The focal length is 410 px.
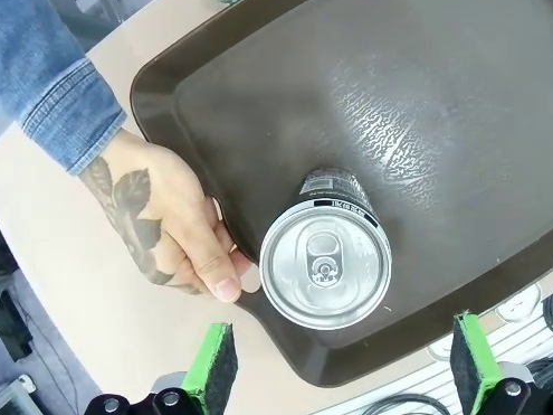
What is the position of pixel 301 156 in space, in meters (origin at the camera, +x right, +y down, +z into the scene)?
(0.019, -0.040, 0.315)

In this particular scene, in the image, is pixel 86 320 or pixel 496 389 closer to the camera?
pixel 496 389

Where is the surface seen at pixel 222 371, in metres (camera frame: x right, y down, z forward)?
(-0.018, 0.054, 0.126)

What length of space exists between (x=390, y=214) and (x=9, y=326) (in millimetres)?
2085

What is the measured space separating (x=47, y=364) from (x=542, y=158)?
2.199m

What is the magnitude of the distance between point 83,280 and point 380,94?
487mm

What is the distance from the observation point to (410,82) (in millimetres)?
292

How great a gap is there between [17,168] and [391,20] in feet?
1.808

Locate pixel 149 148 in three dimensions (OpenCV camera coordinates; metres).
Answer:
(-0.083, -0.039, 0.254)

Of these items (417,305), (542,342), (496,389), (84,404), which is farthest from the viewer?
(84,404)

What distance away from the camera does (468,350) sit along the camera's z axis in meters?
0.111

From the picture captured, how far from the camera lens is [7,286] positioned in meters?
1.684

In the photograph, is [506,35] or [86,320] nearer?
[506,35]

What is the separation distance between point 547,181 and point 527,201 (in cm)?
2.6

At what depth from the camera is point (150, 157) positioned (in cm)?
25.1

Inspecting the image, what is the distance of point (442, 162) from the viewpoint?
30.3 cm

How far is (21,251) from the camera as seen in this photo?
1.834 feet

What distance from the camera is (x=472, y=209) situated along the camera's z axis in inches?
12.13

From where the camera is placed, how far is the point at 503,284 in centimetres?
29.3

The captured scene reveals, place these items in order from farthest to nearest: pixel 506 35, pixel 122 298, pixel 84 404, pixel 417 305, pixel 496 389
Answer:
pixel 84 404
pixel 122 298
pixel 417 305
pixel 506 35
pixel 496 389

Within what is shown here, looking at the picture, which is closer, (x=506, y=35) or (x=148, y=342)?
(x=506, y=35)

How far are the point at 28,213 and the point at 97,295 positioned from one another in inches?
6.63

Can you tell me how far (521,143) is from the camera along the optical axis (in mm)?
290
